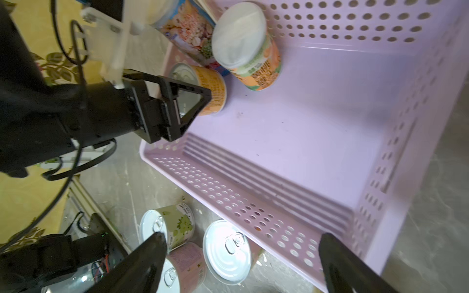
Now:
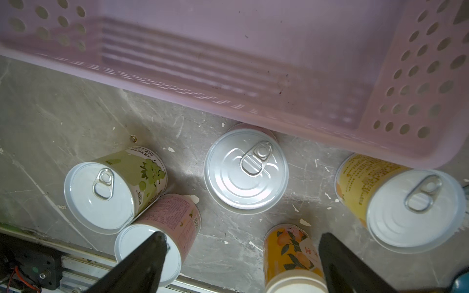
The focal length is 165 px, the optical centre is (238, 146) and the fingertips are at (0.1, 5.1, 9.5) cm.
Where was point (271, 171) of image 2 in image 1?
[241, 256]
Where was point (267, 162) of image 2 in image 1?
[240, 249]
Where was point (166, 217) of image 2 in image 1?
[181, 260]
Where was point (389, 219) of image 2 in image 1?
out of view
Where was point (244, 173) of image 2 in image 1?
[225, 250]
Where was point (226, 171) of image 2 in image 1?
[216, 243]
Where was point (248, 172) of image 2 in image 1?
[228, 251]
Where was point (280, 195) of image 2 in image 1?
[243, 278]
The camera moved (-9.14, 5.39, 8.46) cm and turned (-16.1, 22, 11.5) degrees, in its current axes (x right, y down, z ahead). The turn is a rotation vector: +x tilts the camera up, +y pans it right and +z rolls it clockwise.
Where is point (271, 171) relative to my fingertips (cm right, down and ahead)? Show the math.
Match in image 1: (241, 256)
Lens distortion: small
Without the rotation = (241, 256) rotated by (16.1, -22, -11.5) degrees = (195, 205)
Parallax in x = 195 - 271 = -76 px
Pixels from centre = 195 - 238 = -43 px
Depth = (focal length * move right - pixels from centre * move ahead) / parallax = (165 * (-9.14) - (-43) * 8.46) / (-76) = (-1508.1 - (-363.78)) / (-76) = -1144.32 / (-76) = 15.1 cm
Right of the camera ≈ 3.0 cm
Down from the camera ≈ 2.1 cm
Offset = (right, down, depth) - fingertips = (3.0, 2.1, 15.1) - (0.1, 5.1, 9.5) = (2.9, -3.0, 5.6) cm
Between the fingers? no
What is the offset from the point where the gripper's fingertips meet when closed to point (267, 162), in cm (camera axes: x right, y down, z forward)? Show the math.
Match in image 1: (240, 249)
Lens distortion: small
Without the rotation = (240, 249) rotated by (16.1, -22, -11.5) degrees = (193, 200)
Parallax in x = 193 - 267 = -74 px
Pixels from centre = 193 - 238 = -45 px
Depth = (focal length * move right - pixels from centre * move ahead) / parallax = (165 * (-9.14) - (-45) * 8.46) / (-74) = (-1508.1 - (-380.7)) / (-74) = -1127.4 / (-74) = 15.2 cm
Right of the camera ≈ 2.7 cm
Down from the camera ≈ 1.3 cm
Offset = (right, down, depth) - fingertips = (2.7, 1.3, 15.2) - (0.1, 5.1, 9.5) = (2.6, -3.8, 5.7) cm
Between the fingers? no
